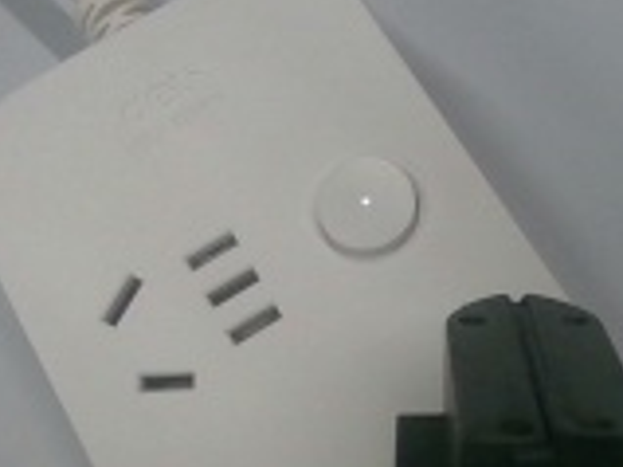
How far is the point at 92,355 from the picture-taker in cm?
12.2

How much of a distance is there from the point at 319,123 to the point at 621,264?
0.060 metres

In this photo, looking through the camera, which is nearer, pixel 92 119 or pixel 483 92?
pixel 92 119

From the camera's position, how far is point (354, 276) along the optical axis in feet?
0.391

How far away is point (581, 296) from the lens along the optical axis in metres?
0.144

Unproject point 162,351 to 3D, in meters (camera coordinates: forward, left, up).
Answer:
(0.120, 0.020, -0.016)

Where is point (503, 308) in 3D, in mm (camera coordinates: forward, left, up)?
(91, -21, -8)

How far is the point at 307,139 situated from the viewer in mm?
128

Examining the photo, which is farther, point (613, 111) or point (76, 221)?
point (613, 111)

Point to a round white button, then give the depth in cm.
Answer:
(366,206), 12.1 cm

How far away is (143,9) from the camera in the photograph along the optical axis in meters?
0.151

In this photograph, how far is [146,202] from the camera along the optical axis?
0.128 meters

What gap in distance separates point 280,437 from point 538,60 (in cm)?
9.0

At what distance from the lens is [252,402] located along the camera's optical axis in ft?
0.380

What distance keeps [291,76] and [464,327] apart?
58mm

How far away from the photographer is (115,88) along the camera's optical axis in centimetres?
13.6
